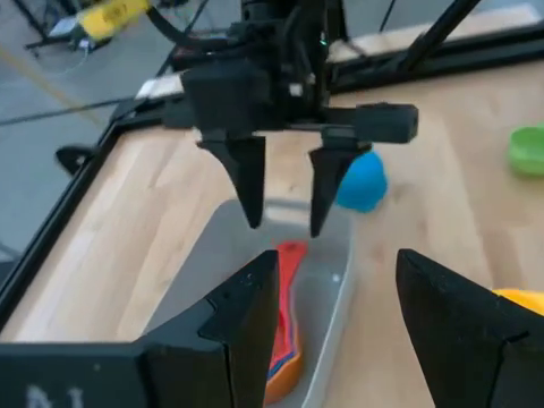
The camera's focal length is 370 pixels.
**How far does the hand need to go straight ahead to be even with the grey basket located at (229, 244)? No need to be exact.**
The grey basket: 24 centimetres.

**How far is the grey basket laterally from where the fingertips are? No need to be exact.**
9 centimetres to the left to line up with the grey basket.

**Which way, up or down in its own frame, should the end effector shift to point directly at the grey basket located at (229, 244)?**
In the tool frame, pointing straight at the grey basket located at (229, 244) requires the gripper to move down.

